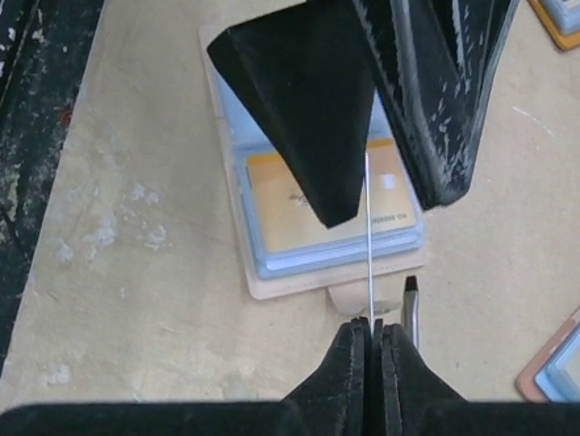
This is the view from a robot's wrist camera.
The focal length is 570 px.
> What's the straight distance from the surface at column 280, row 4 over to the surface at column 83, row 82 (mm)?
around 121 mm
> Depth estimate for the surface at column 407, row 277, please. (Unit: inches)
around 12.7 in
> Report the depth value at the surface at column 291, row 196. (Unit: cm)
around 30.7 cm
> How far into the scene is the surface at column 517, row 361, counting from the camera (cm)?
around 32.3 cm
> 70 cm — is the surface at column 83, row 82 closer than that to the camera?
yes
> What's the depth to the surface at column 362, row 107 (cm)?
around 21.2 cm
